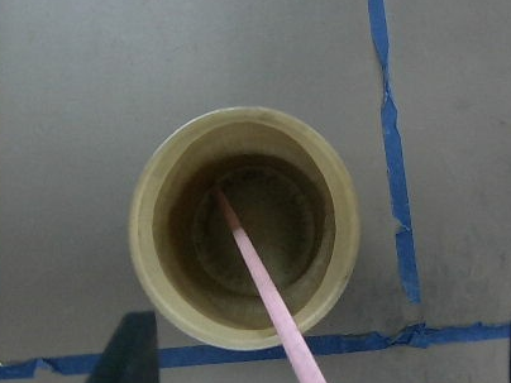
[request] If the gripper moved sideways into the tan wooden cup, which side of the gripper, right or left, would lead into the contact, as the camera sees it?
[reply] left
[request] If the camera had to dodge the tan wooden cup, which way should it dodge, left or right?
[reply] right
